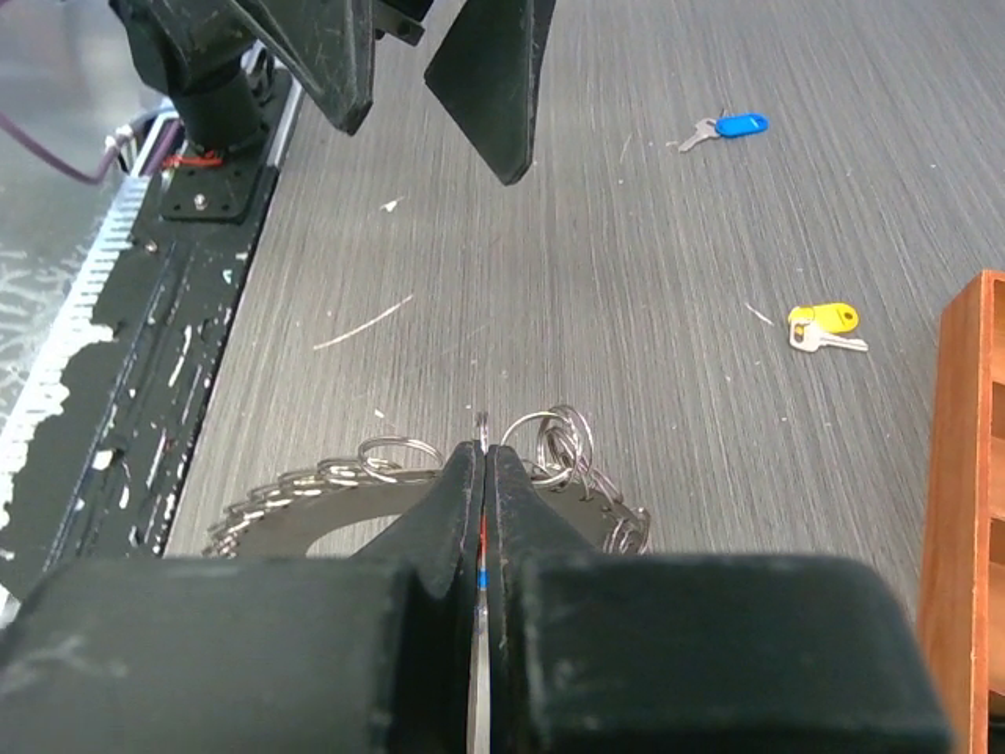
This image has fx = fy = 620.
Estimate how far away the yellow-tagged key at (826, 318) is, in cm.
44.9
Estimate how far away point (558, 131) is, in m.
0.543
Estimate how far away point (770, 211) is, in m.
0.486
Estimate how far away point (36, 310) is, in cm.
44.9
